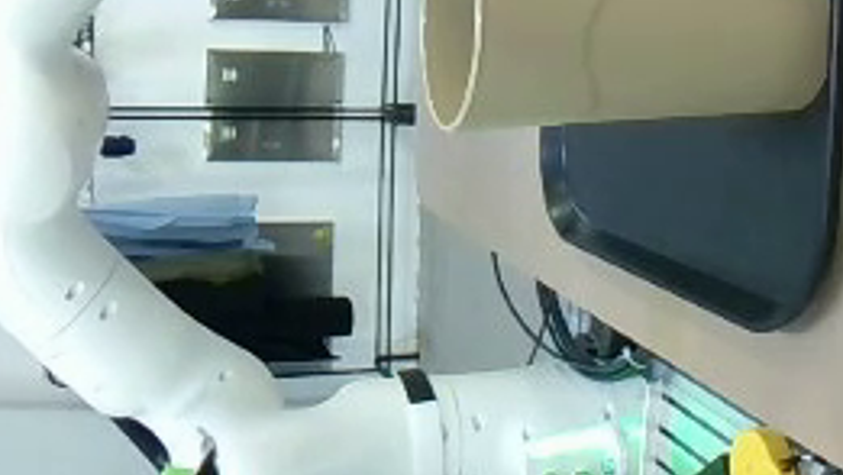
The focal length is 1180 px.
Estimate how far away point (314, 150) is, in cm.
438.0
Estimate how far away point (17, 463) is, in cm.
399.3
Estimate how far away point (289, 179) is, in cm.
434.7
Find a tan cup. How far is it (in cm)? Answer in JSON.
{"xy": [557, 27], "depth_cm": 42.7}
